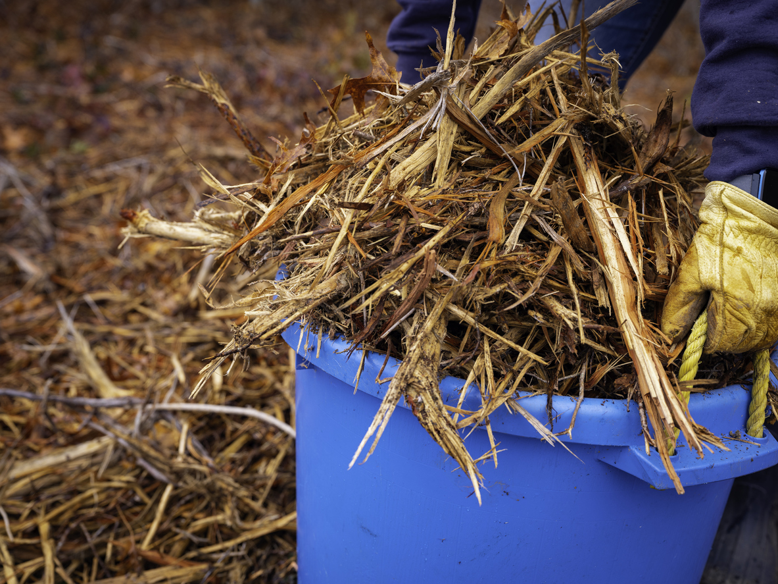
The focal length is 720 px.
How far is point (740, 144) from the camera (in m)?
0.71
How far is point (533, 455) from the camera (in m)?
0.68
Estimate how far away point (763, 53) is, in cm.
71.4
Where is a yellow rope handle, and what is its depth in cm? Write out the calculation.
Position in the image: (756, 387)
Edges: (686, 342), (764, 417)
Size in the image = sqrt((764 - 686)^2 + (417 - 342)^2) = 108 px
Actual size ≈ 10.5 cm
Distance from the camera = focal length * actual size / size in the image = 720 * 10.5 / 108 = 70.0 cm
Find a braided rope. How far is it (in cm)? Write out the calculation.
Position in the image: (691, 365)
Edges: (669, 454), (704, 311)
Size in the image = sqrt((704 - 669)^2 + (454 - 311)^2) = 147 px
Actual size ≈ 14.0 cm
Distance from the camera = focal length * actual size / size in the image = 720 * 14.0 / 147 = 68.6 cm
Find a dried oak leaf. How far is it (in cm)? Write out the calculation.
Position in the image: (369, 81)
Edges: (333, 106), (386, 62)
Size in the image = sqrt((386 - 333)^2 + (106 - 62)^2) = 69 px
Actual size ≈ 8.0 cm
Distance from the camera = focal length * actual size / size in the image = 720 * 8.0 / 69 = 83.5 cm
